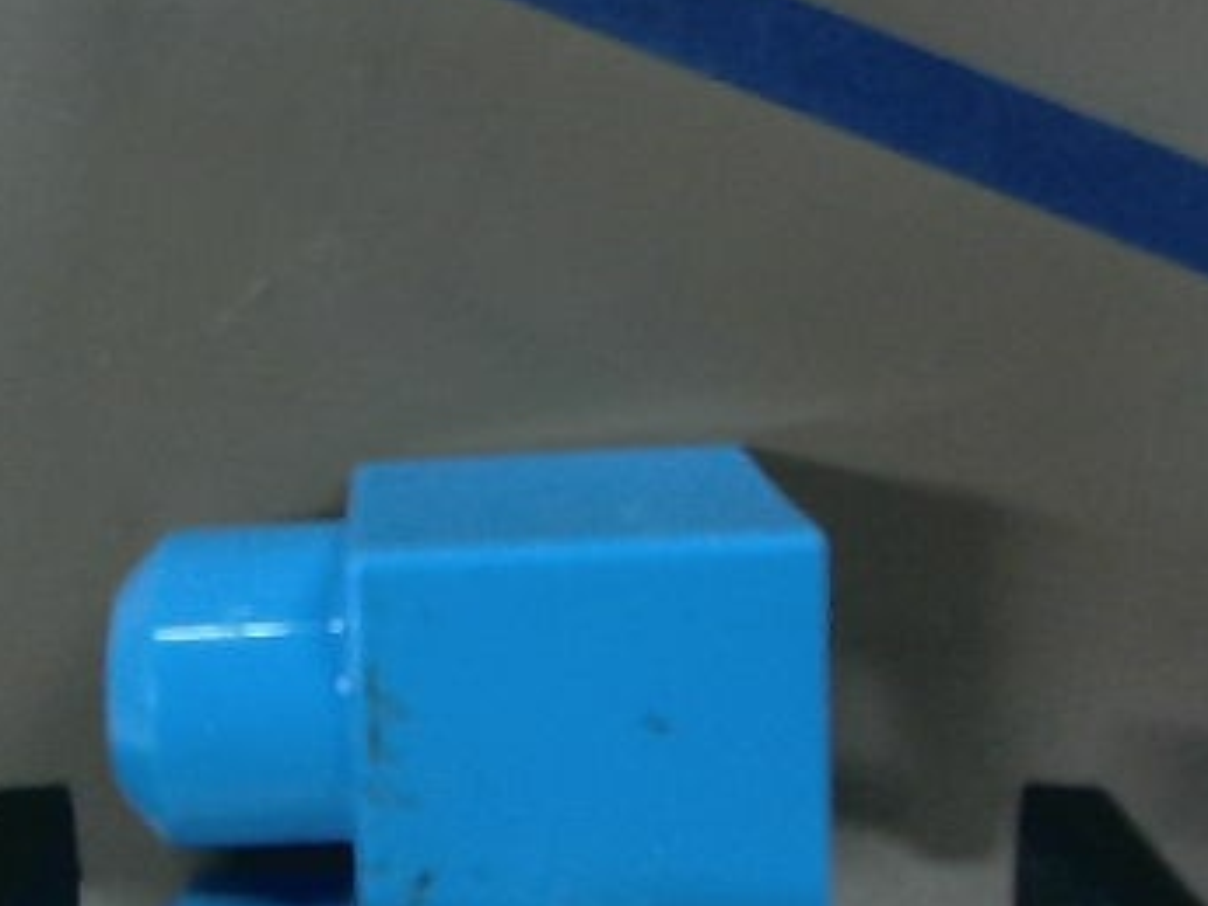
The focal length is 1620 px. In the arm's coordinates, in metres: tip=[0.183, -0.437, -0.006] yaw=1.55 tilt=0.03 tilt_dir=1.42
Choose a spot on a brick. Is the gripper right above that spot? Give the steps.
Brick: pixel (530, 764)
Going straight down, the gripper lands at: (558, 824)
Offset right in the image ~ -0.007 m
Offset up in the image ~ 0.025 m
Image right, in the arm's axes = (cos(yaw), sin(yaw)) = (cos(1.55), sin(1.55)) = (0.021, 1.000)
Image up, in the arm's axes = (-sin(yaw), cos(yaw)) = (-1.000, 0.021)
Move = offset right * image right + offset up * image up = -0.007 * (0.021, 1.000) + 0.025 * (-1.000, 0.021) = (-0.025, -0.006) m
New position = tip + move = (0.183, -0.437) + (-0.025, -0.006) = (0.158, -0.443) m
Distance to move = sqrt((-0.025)**2 + (-0.006)**2) = 0.026 m
Lined up (within 0.02 m)? 0.026 >= 0.02, so no
